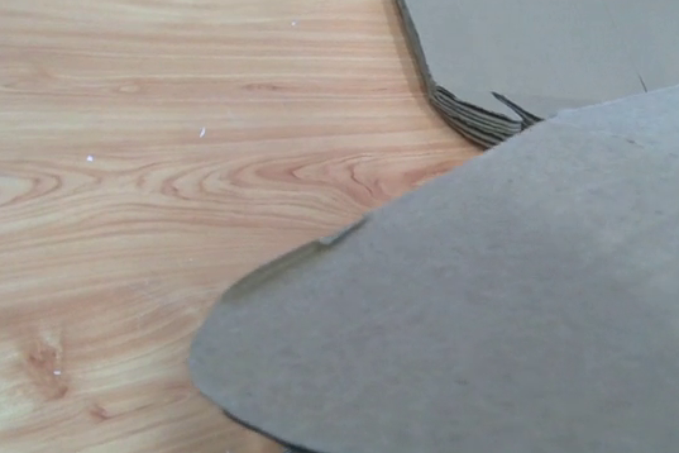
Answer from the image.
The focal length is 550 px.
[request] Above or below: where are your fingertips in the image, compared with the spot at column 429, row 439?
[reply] The fingertips appear above the spot at column 429, row 439 in the image.
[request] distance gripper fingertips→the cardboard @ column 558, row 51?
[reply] Estimated at 43.5cm.
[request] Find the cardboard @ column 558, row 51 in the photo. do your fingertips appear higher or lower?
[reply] The fingertips are lower in the photo.
